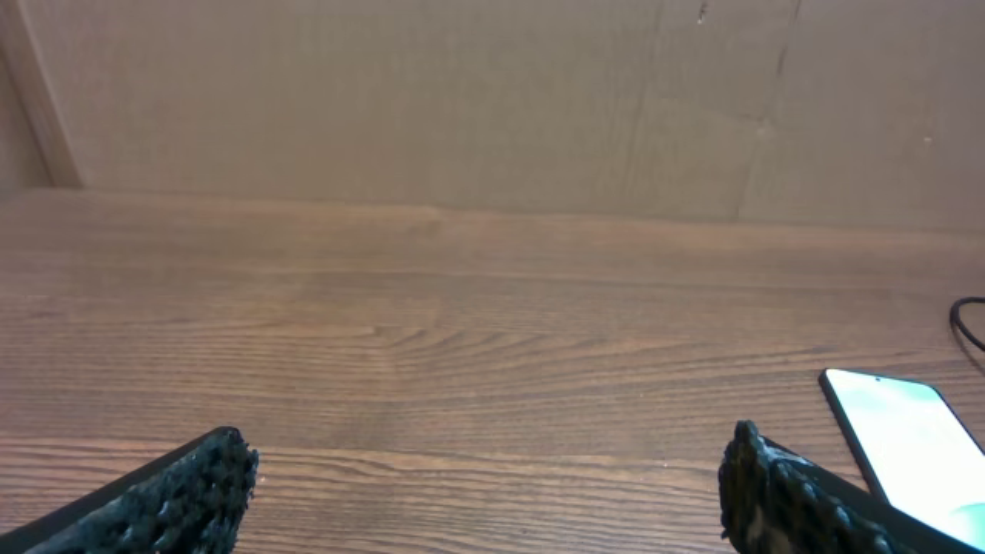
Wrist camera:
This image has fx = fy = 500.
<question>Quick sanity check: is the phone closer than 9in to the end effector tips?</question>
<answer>No</answer>
